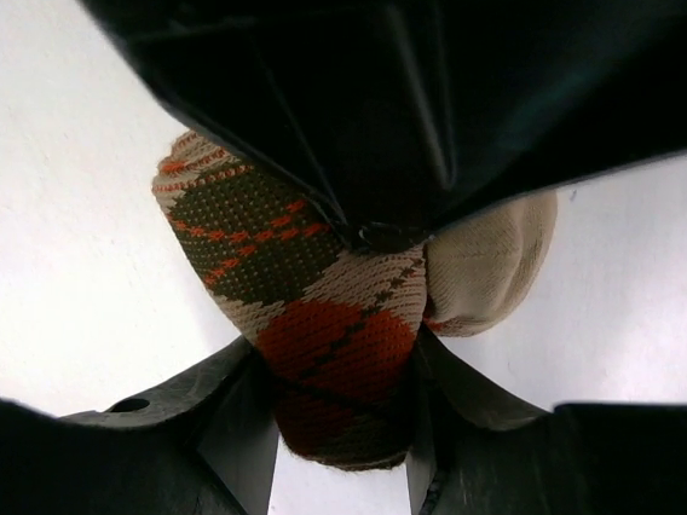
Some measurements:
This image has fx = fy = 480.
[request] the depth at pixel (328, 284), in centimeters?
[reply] About 9.5 centimeters from the camera.
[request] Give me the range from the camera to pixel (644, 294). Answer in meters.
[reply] It's roughly 0.141 meters from the lens.
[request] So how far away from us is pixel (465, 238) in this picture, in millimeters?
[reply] Depth: 108 millimeters.
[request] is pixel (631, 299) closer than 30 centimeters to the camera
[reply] Yes
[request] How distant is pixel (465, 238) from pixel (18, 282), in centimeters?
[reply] approx 14.8 centimeters
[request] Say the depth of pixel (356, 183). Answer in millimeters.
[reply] Roughly 69 millimeters from the viewpoint.
